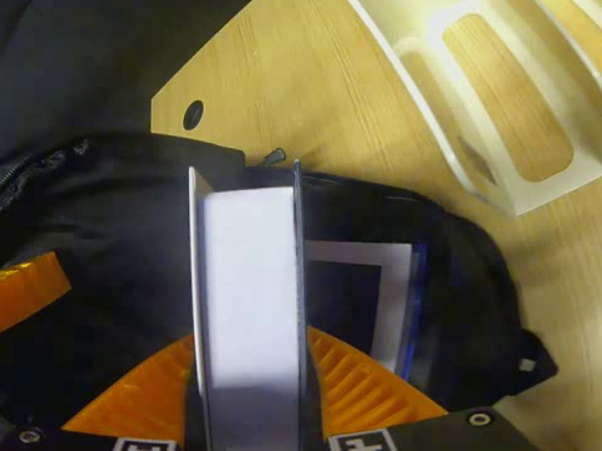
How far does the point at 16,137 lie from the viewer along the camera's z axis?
690mm

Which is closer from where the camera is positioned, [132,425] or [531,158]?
[132,425]

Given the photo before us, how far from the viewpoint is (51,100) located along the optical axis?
0.608 metres

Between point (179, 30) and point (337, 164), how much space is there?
0.377m

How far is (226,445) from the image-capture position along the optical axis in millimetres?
117

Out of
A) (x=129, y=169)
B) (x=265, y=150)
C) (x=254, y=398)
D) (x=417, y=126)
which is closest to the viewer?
(x=254, y=398)

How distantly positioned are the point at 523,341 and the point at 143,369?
263mm

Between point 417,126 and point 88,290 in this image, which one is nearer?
point 88,290

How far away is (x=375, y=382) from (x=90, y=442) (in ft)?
0.258

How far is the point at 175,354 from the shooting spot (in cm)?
12.8

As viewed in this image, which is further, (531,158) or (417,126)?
(417,126)

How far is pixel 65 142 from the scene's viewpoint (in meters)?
0.151

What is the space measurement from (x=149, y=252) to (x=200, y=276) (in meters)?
0.090

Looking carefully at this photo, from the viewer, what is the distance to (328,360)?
12.4cm

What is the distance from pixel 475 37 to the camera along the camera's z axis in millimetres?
294

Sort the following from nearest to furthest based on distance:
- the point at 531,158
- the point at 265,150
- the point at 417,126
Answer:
the point at 531,158
the point at 417,126
the point at 265,150

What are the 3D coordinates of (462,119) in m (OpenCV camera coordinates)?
(0.132, -0.090, 0.295)

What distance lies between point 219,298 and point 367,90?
1.090 ft

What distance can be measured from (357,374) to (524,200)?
0.229m

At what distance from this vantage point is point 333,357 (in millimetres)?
127

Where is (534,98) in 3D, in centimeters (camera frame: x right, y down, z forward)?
(19.0, -10.2, 26.6)

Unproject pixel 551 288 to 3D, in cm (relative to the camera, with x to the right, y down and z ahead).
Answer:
(18.7, 6.0, 25.5)

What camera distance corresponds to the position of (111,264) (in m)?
0.190
